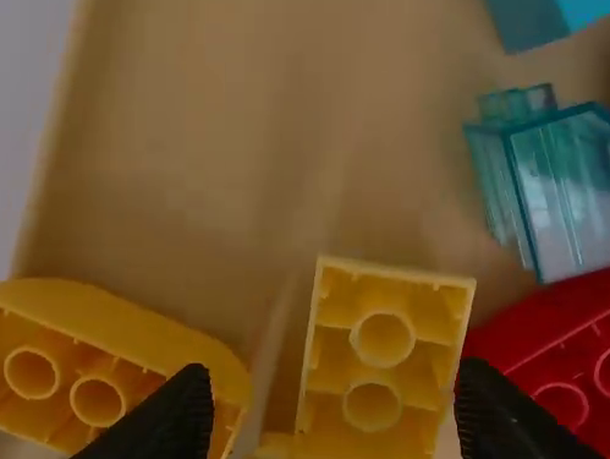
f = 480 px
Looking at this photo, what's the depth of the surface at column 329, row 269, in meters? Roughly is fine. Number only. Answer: 0.10
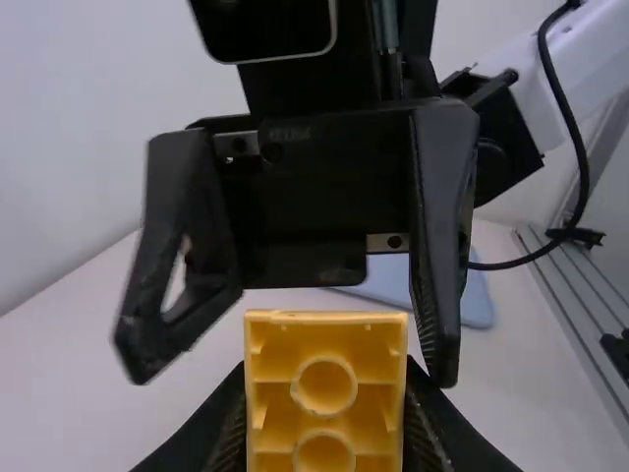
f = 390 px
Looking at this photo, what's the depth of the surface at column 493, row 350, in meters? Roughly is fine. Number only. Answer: 0.49
